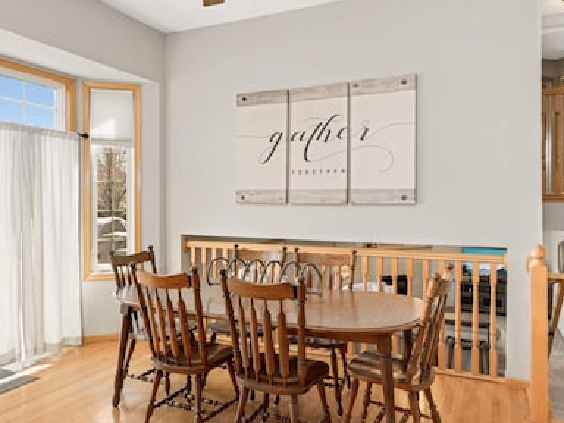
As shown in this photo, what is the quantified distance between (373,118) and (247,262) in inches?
61.0

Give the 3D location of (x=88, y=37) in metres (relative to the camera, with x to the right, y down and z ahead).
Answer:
(-1.58, -1.42, 3.94)

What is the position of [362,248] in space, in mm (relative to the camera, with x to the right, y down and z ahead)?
(671, 313, 4268)

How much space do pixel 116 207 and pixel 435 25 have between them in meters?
3.24

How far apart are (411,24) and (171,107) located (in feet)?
7.78

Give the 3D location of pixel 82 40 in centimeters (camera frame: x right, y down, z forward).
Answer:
(-161, -138, 388)

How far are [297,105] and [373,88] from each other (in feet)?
2.21

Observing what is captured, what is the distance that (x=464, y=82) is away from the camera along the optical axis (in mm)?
3795

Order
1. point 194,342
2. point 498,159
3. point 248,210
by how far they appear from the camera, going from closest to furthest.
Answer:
point 194,342
point 498,159
point 248,210

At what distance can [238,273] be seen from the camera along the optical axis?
3.63 metres

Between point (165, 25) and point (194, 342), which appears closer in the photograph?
point (194, 342)

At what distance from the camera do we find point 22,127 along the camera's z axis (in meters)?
3.90

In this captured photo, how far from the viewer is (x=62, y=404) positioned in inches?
127

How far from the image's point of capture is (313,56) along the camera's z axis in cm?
427

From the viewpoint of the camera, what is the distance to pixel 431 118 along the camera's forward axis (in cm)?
390

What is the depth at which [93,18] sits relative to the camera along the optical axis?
3.98 m

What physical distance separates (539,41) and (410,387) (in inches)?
102

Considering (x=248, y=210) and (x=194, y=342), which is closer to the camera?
(x=194, y=342)

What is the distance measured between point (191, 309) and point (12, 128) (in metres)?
2.17

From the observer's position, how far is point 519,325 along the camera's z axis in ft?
12.0

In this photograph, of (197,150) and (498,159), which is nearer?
(498,159)

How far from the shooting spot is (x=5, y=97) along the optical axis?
12.9 ft

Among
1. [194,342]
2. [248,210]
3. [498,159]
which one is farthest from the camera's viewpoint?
[248,210]
